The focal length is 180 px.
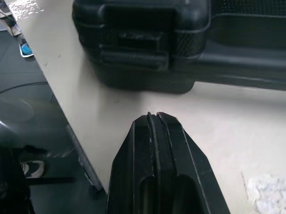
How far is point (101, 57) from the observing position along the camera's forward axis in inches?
4.07

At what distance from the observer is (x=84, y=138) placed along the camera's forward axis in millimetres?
109

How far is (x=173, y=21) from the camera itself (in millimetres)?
83

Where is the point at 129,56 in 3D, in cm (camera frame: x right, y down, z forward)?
(-0.7, -2.9, 9.9)

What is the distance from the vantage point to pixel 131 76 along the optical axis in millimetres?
114

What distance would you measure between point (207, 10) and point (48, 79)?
12.5 centimetres

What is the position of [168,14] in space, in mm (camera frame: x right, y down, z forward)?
(12, -44, 81)

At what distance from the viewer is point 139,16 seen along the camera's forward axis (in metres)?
0.085

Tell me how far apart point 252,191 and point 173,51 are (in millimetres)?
85

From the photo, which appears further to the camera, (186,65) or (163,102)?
(163,102)

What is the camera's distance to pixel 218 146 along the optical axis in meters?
0.103

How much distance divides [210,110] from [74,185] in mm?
817

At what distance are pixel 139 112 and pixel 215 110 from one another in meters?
0.050

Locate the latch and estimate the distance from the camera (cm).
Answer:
(134, 47), 9.7 cm

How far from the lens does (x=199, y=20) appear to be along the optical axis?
0.271 feet

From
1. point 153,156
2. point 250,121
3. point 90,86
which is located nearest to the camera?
point 153,156

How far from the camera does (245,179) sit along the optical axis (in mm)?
94
